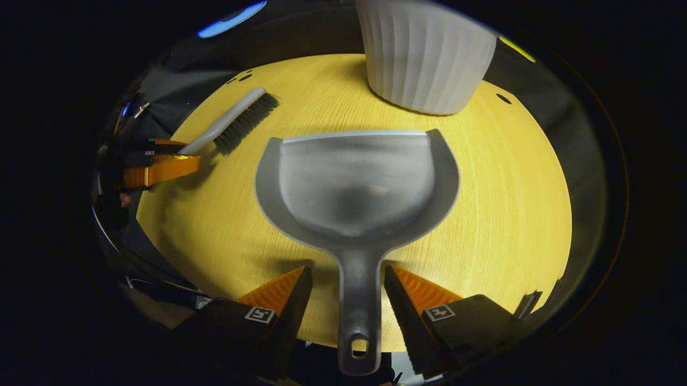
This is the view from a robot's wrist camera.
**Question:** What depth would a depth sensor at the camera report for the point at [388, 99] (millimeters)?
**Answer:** 223 mm

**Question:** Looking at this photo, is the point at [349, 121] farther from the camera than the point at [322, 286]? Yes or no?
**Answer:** Yes

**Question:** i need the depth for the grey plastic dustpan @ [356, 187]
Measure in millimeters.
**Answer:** 181 mm

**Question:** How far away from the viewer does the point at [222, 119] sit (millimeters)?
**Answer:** 188 mm

